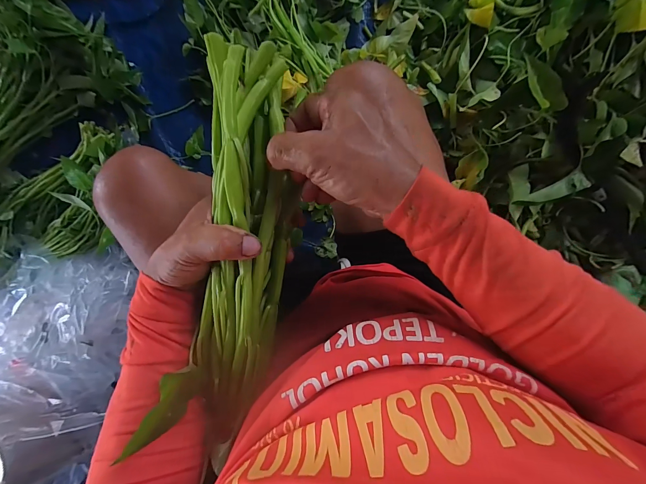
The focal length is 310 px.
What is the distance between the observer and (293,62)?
0.603 m

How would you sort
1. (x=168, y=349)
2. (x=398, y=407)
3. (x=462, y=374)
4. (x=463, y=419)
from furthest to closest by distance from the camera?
(x=168, y=349)
(x=462, y=374)
(x=398, y=407)
(x=463, y=419)

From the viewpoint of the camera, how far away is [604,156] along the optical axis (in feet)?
1.802

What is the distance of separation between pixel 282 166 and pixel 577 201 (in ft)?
2.129

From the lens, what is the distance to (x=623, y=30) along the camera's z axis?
489 millimetres

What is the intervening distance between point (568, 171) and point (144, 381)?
751 mm

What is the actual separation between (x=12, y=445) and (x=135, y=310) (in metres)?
0.650

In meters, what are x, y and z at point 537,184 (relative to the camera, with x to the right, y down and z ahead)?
(0.437, -0.117, 0.635)

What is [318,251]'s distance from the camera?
75.1 cm

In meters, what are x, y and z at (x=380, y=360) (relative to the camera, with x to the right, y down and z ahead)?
(0.046, 0.094, 0.246)

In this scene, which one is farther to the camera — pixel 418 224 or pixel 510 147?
pixel 510 147

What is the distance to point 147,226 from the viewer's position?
1.177 ft

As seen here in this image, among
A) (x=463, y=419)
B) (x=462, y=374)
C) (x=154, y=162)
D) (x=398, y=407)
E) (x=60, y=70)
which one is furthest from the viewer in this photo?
(x=60, y=70)

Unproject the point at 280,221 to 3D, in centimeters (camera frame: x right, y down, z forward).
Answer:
(-4.1, -2.0, 30.0)

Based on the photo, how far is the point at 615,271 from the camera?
642 millimetres

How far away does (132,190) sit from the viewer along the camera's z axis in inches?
13.88

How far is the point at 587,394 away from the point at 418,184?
0.194 m

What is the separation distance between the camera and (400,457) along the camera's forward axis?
18.6cm

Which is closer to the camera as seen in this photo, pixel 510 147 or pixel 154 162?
pixel 154 162

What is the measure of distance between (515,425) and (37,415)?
89.9 cm

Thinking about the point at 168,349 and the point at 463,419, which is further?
the point at 168,349

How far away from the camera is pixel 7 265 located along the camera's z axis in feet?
2.578

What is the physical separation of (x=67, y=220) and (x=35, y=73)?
12.91 inches
